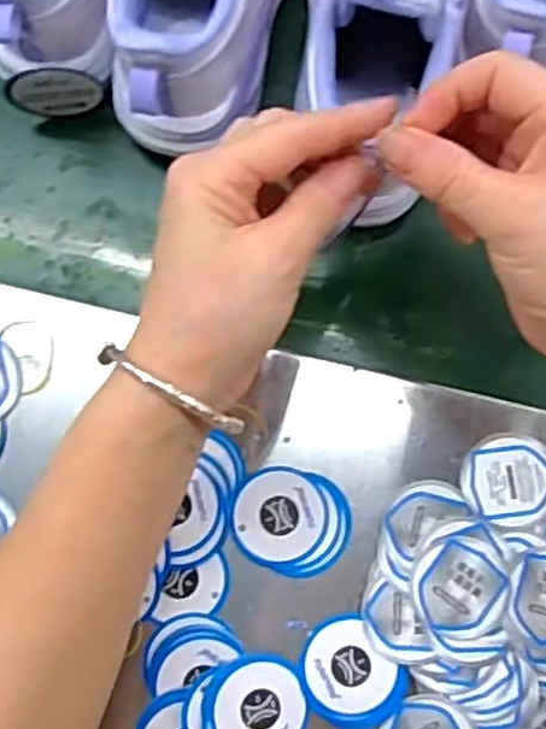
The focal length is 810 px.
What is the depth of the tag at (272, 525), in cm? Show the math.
Opposite edges: (278, 469), (278, 569)
Physical span ~ 5.0 cm
Span in the image = 569 - 469 = 100 px
Distance = focal length * physical span / span in the image = 810 * 5.0 / 100 = 40.5 cm
